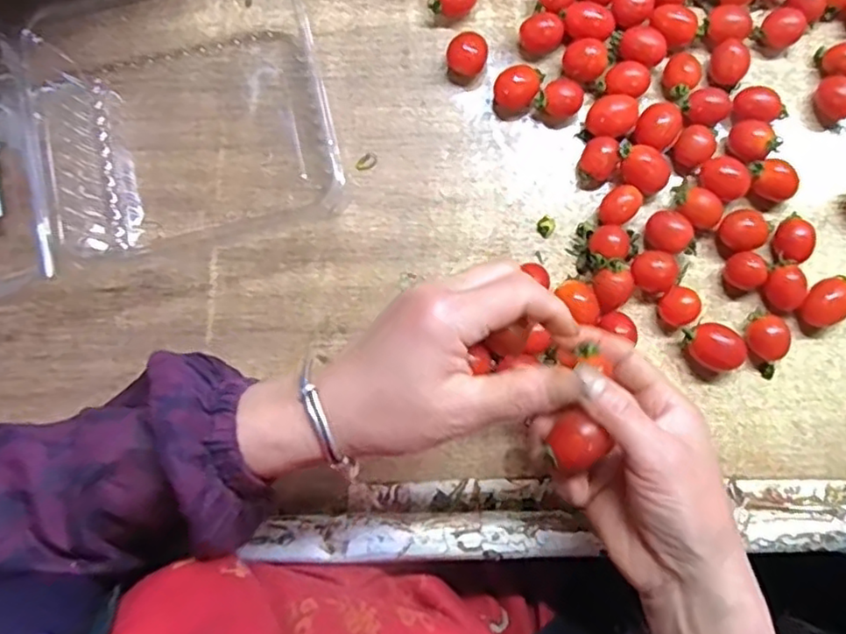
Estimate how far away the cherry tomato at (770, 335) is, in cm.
41.5
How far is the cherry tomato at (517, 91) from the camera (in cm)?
44.3
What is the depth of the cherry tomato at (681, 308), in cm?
41.7
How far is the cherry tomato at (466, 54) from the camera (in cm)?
44.5
